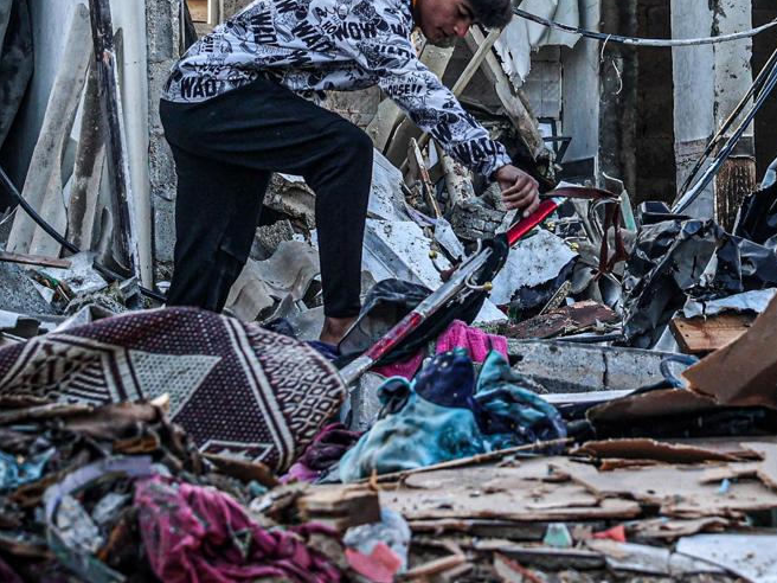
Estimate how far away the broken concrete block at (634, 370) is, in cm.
425.0
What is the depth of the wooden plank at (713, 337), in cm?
463.3
